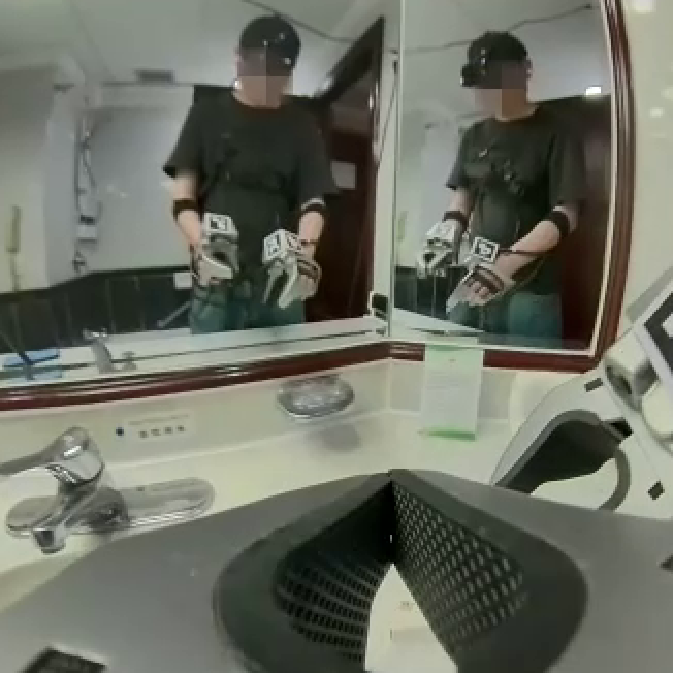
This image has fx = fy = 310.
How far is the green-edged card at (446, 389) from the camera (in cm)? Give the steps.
True span ≈ 9.4 cm
Edge pixels: (421, 387), (480, 392)
Span in the image = sqrt((480 - 421)^2 + (392 - 387)^2) = 59 px
Distance = focal length * true span / span in the image = 310 * 9.4 / 59 = 49.4 cm
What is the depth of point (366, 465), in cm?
40.9
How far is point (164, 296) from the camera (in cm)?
208.7
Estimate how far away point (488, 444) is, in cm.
45.1
